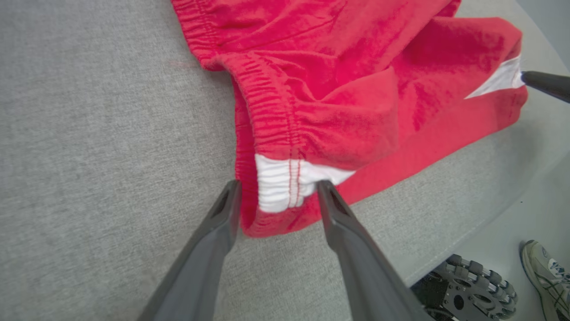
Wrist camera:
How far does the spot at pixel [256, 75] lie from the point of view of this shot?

10.2 centimetres

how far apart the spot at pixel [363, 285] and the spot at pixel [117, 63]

16.7 centimetres

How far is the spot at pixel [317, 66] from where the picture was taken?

13.2 centimetres

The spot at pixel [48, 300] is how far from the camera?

9.3 centimetres

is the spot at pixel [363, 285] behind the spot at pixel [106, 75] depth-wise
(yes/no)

no

